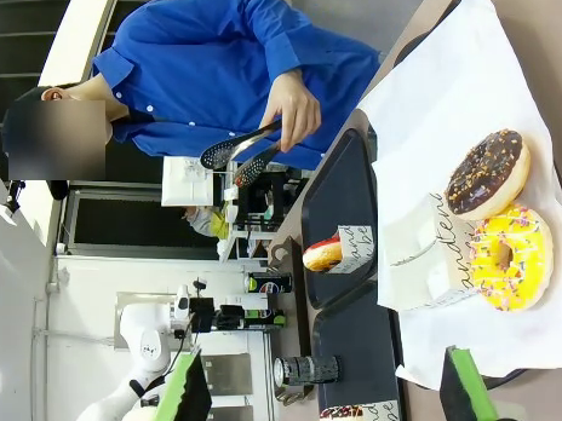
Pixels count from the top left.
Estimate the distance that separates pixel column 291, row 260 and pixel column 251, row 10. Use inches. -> The distance is about 22.6 in.
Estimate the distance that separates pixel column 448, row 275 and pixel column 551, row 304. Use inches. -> The distance is about 4.1 in.
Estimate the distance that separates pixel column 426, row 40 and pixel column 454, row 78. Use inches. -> The distance is about 2.8 in.
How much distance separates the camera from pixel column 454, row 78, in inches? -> That's 17.7 in.
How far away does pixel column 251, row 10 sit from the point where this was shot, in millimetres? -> It's roughly 824 mm from the lens.
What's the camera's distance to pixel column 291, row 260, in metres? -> About 1.042 m from the camera.
